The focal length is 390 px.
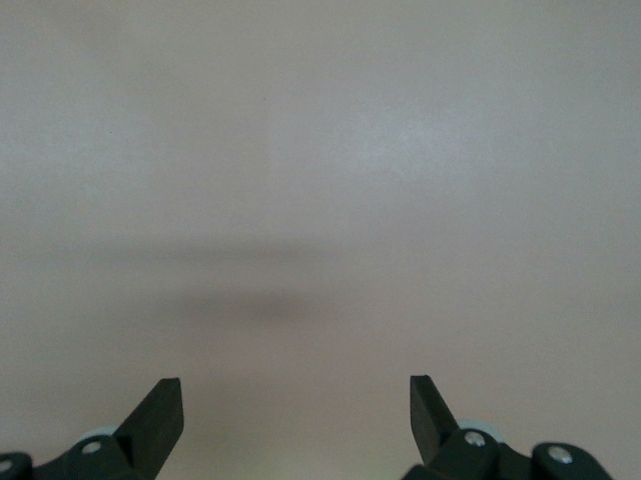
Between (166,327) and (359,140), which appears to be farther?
(166,327)

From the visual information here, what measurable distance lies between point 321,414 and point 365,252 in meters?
0.282

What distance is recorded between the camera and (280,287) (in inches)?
24.37

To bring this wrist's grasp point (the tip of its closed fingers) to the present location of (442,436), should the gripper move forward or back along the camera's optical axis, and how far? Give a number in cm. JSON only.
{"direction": "back", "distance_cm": 4.9}

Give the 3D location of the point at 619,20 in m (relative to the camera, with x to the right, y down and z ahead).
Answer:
(0.411, -0.307, 0.535)

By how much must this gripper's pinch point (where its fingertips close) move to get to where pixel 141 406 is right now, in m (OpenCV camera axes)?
(-0.050, -0.004, -0.034)

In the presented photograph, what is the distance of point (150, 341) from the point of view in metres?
0.633

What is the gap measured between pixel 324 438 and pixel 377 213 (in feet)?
1.269

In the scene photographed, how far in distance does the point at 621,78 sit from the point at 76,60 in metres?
0.791

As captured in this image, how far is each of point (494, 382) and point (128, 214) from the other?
25.18 inches

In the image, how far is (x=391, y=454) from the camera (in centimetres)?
64.5

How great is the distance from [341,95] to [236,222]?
24.8cm

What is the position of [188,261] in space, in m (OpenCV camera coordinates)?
(-0.213, 0.032, 0.614)

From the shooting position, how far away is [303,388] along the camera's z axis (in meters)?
0.637

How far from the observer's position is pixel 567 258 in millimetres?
586

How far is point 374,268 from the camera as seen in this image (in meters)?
0.603

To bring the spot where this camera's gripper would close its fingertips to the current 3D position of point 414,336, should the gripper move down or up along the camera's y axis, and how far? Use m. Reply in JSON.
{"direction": "down", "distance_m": 0.092}

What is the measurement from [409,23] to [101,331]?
26.49 inches

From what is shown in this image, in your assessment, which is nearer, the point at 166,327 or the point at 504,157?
the point at 504,157

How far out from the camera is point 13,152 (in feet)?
1.943

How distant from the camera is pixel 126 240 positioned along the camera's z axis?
0.610 metres

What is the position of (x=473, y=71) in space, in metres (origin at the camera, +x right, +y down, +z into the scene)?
(0.216, -0.245, 0.553)

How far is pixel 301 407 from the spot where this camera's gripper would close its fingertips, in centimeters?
52.4

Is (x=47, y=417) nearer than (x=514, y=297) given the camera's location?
No

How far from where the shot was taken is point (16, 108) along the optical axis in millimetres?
583
